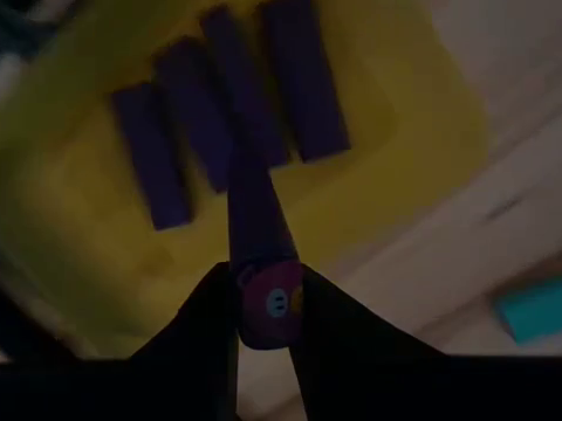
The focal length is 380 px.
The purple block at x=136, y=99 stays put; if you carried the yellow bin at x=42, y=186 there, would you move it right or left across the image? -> right
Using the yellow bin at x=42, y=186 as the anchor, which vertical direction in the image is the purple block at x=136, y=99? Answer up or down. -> up
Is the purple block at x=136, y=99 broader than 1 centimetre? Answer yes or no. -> Yes.
